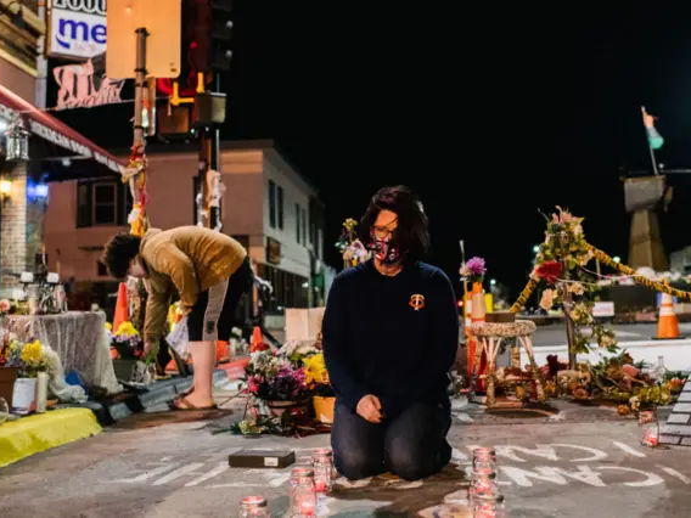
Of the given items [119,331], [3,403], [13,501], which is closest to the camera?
[13,501]

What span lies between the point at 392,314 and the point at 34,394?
10.9 feet

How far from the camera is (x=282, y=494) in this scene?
12.7 feet

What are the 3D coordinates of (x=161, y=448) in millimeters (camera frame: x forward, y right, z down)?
(5412, -1291, 1326)

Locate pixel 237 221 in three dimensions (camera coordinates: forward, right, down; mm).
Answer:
(30226, -4220, -1455)

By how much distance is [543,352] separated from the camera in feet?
47.3

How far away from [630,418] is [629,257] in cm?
2952

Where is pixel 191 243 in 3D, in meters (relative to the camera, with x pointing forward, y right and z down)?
(7.16, -1.43, -0.14)

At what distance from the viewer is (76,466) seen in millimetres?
4814

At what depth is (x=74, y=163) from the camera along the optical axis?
16173mm

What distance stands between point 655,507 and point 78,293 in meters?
25.0

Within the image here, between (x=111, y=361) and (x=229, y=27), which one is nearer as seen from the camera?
(x=111, y=361)

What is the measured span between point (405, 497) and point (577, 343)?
16.7 ft

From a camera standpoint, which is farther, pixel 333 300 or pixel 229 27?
pixel 229 27

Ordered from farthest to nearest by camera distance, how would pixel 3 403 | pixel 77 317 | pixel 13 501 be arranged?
pixel 77 317 → pixel 3 403 → pixel 13 501

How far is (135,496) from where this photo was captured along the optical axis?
3.93m

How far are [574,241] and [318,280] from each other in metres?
37.9

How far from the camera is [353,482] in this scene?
4.03 meters

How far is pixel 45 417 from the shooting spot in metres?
5.74

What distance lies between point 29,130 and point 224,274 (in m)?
6.42

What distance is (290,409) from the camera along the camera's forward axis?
6.20 meters

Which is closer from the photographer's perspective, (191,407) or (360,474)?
(360,474)

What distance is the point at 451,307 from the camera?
417 centimetres
